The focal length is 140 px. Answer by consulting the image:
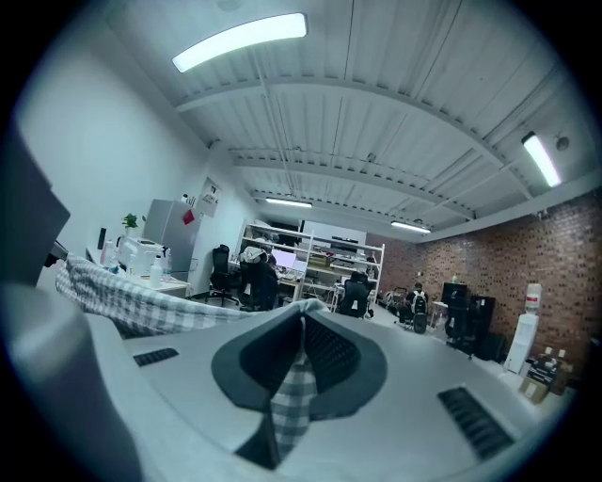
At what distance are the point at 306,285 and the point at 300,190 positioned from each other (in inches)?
93.88

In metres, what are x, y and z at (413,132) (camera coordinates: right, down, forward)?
(1.329, -1.303, 1.177)

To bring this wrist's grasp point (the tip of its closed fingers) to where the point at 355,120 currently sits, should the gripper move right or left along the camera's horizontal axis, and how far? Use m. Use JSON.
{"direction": "right", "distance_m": 0.630}

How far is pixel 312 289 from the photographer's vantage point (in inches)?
137.93

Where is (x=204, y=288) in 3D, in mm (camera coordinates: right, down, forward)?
(-1913, 936, 2342)

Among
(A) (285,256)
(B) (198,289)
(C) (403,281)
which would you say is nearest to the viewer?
(B) (198,289)

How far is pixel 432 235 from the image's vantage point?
131.04 inches

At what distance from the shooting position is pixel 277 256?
3.207 m

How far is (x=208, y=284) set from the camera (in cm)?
245.0

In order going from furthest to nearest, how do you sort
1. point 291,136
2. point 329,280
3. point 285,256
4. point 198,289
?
point 329,280, point 285,256, point 198,289, point 291,136

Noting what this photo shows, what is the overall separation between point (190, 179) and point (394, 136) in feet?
9.835

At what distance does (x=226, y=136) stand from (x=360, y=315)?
12.911 ft

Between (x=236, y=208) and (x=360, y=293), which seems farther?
(x=236, y=208)

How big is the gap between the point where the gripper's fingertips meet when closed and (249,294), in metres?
2.075

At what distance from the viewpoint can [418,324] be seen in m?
2.182

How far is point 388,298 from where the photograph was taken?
166.72 inches

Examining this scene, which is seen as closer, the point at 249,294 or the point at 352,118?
the point at 352,118

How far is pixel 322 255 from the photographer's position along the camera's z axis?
11.621 ft

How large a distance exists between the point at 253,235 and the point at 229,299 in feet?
6.262

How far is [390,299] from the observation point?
13.589ft

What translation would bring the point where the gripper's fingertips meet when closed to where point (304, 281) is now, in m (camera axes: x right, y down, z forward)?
(0.043, 0.952, 3.305)

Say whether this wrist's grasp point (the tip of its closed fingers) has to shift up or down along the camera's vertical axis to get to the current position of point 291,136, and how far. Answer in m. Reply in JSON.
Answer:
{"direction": "up", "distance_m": 1.594}

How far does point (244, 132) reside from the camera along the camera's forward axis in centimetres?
180.5

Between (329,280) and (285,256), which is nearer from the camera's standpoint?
(285,256)

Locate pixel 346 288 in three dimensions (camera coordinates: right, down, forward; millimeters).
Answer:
(791, 869, 2415)

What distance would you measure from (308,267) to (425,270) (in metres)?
3.586

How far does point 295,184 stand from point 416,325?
4.137m
